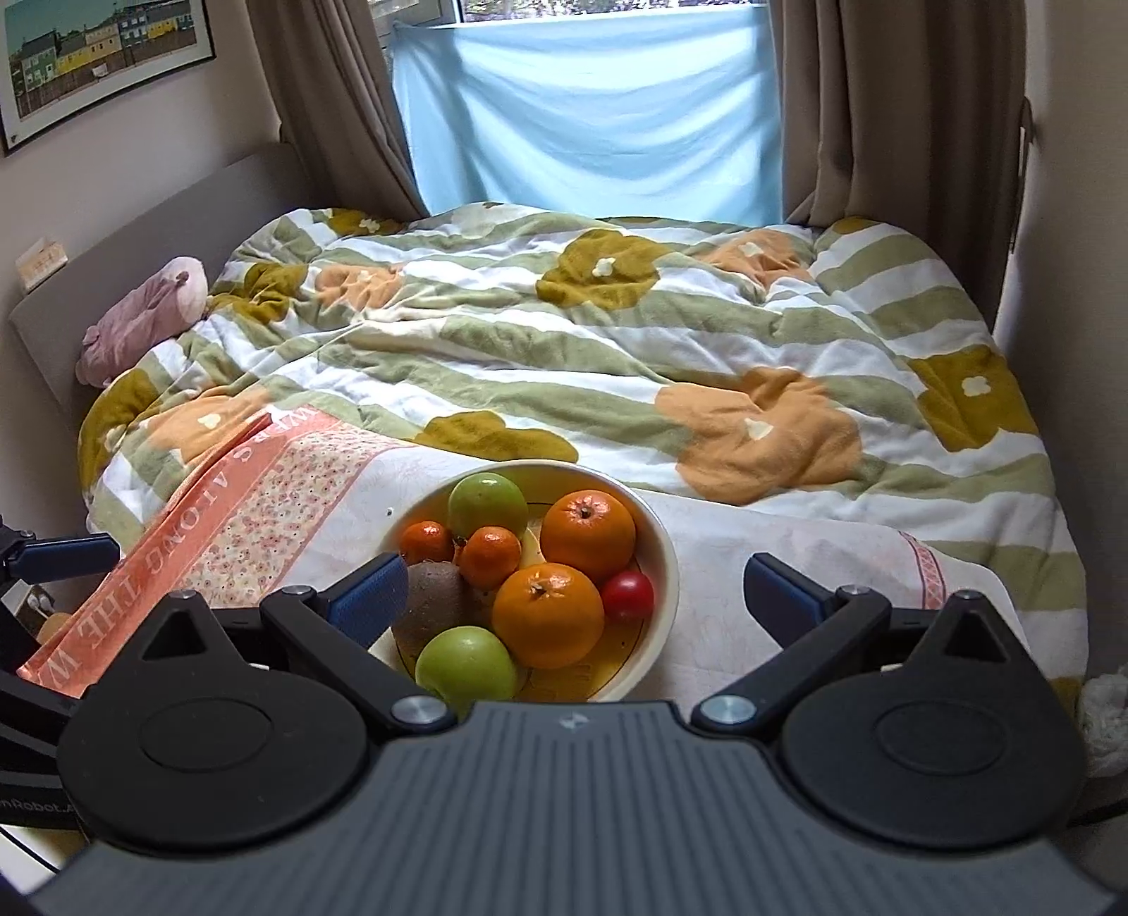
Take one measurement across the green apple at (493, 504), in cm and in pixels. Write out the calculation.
Physical size ≈ 5.1 cm
Endpoints: (448, 506), (526, 503)
Apparent size = √((526 - 448)² + (506 - 503)²) = 78 px
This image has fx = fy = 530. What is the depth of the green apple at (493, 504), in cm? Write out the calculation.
Distance from the camera = focal length · physical size / apparent size = 530 · 5.1 / 78 = 34.7 cm
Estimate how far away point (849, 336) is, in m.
0.717
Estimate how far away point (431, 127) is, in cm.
145.4
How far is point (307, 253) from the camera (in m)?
1.250
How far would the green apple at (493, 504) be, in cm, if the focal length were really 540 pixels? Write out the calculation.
Distance from the camera = focal length · physical size / apparent size = 540 · 5.1 / 78 = 35.3 cm
